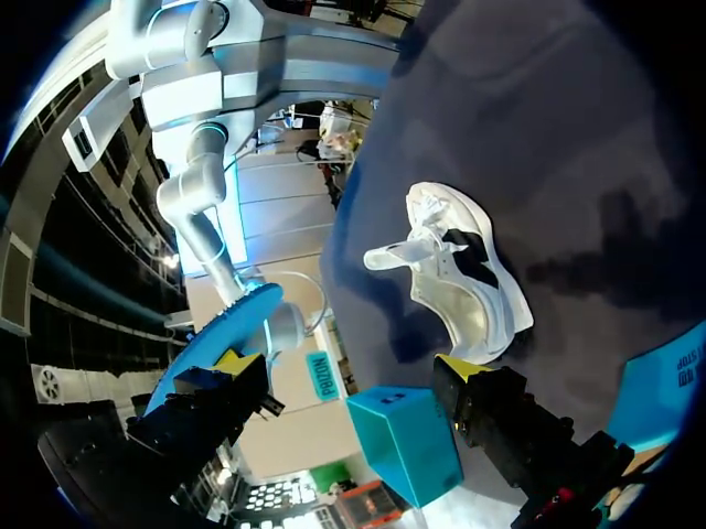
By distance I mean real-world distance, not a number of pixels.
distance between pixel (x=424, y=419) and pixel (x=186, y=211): 72 cm.
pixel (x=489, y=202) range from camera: 28 cm.
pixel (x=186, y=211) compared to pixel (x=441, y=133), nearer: Pixel (x=441, y=133).
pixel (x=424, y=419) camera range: 41 cm.
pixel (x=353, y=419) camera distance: 69 cm.
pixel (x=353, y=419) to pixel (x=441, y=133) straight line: 84 cm.
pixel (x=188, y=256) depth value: 178 cm.
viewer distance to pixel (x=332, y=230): 92 cm.
